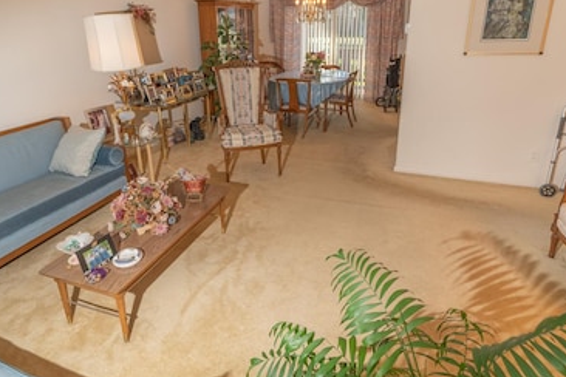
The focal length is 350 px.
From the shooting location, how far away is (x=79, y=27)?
10.8ft

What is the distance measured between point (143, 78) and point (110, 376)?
11.4 feet

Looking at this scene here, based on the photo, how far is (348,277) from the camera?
3.70 feet

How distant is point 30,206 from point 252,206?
173 centimetres

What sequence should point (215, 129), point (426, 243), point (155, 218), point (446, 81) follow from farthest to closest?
point (215, 129)
point (446, 81)
point (426, 243)
point (155, 218)

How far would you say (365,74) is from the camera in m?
6.83

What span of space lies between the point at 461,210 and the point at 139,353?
272 cm

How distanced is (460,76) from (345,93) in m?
2.73

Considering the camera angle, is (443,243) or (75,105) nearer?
(443,243)

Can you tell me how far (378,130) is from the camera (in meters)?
5.37

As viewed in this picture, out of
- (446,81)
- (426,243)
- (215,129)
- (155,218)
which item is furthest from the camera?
(215,129)

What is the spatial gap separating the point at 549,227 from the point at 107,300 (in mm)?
3321

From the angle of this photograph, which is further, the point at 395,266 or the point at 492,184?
the point at 492,184

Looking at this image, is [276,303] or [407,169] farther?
[407,169]

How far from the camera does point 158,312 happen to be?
213 centimetres

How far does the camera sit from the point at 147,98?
419 centimetres

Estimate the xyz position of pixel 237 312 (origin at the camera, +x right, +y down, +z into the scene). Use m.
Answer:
(-0.28, 0.70, 2.14)

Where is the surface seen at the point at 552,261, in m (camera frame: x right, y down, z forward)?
(1.83, 0.47, 2.56)

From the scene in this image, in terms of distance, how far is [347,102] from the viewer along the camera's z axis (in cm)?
547

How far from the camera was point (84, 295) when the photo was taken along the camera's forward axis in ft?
7.39

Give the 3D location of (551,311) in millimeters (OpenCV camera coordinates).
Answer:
(1497, 659, 2145)

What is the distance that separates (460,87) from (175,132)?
359 centimetres

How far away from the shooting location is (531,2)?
9.58ft
